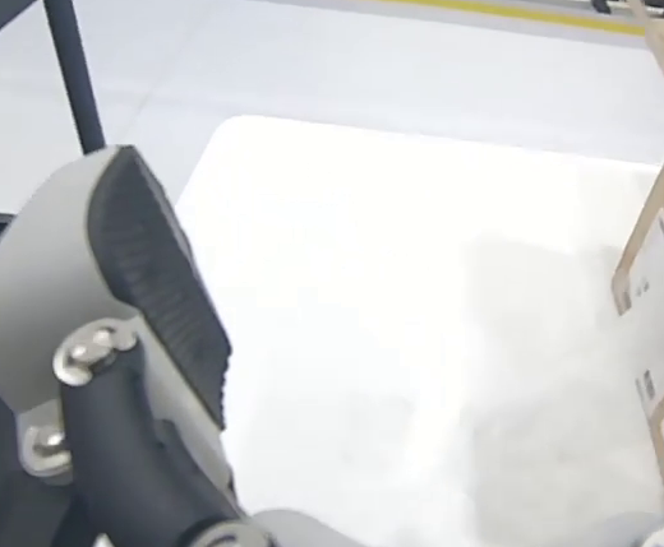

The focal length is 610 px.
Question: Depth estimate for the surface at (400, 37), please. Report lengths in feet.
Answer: That's 6.9 ft.

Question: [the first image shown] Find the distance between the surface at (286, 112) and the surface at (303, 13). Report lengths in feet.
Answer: Close to 2.2 ft.

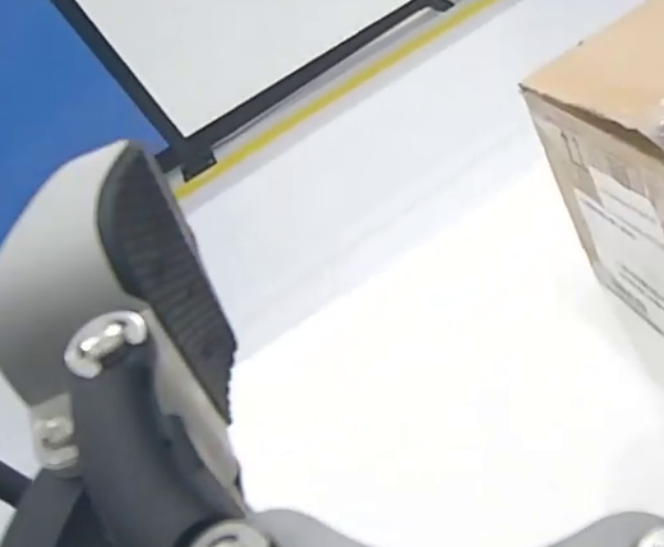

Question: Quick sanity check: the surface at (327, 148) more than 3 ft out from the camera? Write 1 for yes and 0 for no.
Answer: 1

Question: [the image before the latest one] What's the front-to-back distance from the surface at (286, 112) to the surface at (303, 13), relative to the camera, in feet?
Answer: The surface at (303, 13) sits 1.4 ft further back.

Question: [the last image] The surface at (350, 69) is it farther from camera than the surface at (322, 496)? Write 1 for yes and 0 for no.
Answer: 1

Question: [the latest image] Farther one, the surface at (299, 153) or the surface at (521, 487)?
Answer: The surface at (299, 153) is the more distant one.

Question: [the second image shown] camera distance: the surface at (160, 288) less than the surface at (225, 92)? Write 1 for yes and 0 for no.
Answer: 1

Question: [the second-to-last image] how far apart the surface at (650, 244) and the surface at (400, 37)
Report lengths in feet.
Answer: It's about 6.2 ft.

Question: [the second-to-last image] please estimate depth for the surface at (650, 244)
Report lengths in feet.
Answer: The surface at (650, 244) sits about 1.3 ft away.

